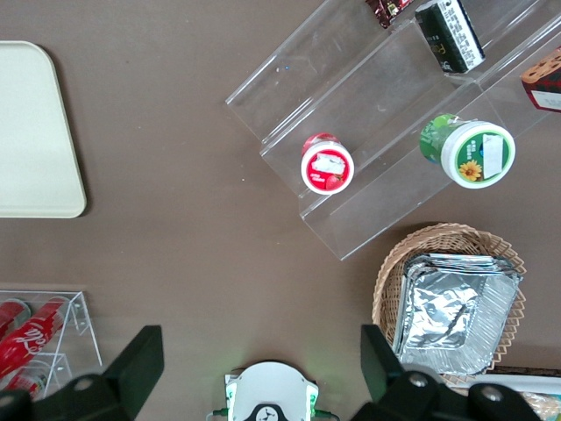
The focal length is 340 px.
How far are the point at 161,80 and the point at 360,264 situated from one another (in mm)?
431

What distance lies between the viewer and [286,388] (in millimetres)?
628

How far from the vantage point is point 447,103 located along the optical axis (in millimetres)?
348

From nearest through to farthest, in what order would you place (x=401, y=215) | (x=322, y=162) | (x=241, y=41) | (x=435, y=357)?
1. (x=322, y=162)
2. (x=401, y=215)
3. (x=241, y=41)
4. (x=435, y=357)

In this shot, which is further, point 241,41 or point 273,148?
point 241,41

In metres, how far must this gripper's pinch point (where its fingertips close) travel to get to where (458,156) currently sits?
0.223

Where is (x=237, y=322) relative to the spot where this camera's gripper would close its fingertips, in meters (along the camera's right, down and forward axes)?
(-0.079, 0.159, 0.488)

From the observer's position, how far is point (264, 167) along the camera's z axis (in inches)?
20.93

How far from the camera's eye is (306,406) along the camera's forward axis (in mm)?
631

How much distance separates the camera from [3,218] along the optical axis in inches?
22.78

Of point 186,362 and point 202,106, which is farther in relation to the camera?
point 186,362

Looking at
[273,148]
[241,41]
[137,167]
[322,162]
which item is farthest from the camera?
[137,167]

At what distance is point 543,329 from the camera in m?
0.623

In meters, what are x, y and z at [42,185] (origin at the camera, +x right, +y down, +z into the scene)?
(-0.398, -0.042, 0.551)

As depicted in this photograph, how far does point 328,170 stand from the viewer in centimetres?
35.4

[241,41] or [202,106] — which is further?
[202,106]

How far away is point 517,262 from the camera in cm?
50.9

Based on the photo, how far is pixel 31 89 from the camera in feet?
1.622

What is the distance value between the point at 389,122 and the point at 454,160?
0.203 metres

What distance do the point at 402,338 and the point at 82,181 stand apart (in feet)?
1.918

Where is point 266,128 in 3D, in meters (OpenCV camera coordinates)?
(-0.028, -0.124, 0.507)

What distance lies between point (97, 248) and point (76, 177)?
0.433 feet

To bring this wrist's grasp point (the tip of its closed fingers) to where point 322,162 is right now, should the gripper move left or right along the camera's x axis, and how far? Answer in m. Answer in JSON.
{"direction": "right", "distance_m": 0.049}

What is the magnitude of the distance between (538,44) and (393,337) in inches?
18.07

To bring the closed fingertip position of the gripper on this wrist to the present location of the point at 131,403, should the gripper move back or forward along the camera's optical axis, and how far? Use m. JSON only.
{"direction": "back", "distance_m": 0.045}

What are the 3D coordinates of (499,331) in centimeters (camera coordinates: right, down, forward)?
(34.7, 19.4, 54.0)
